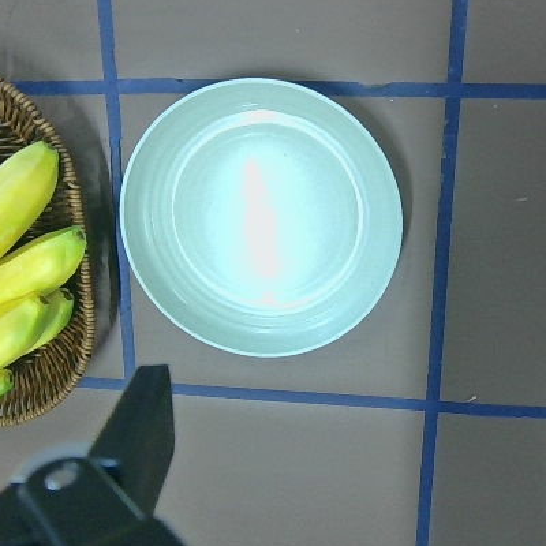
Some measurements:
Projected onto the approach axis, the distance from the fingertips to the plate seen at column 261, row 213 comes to 11.8 in.
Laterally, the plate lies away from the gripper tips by 2.3 in to the left.
